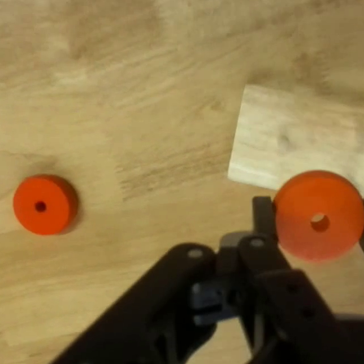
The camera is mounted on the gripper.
How much more remote from the camera is the spot at pixel column 48, row 165 than the spot at pixel column 265, row 170?
A) 3.8 cm B) 2.4 cm
Answer: A)
camera to the spot at pixel column 328, row 97 distance pls
A) 67.3 cm B) 38.9 cm C) 13.0 cm D) 22.4 cm
Answer: D)
The spot at pixel column 34, row 158 vs the spot at pixel column 258, row 83: is the first one nearer the camera?
A) Yes B) No
Answer: B)
How much distance separates the camera from the spot at pixel column 302, row 30?
A) 6.6 cm B) 12.1 cm C) 22.0 cm D) 3.7 cm
Answer: C)
Camera distance of the spot at pixel column 159, row 221?
A) 26.2 cm B) 16.8 cm C) 10.8 cm
Answer: A)
distance the spot at pixel column 258, row 83 and the spot at pixel column 265, row 170
A) 23.2 cm B) 10.7 cm C) 4.9 cm
Answer: C)
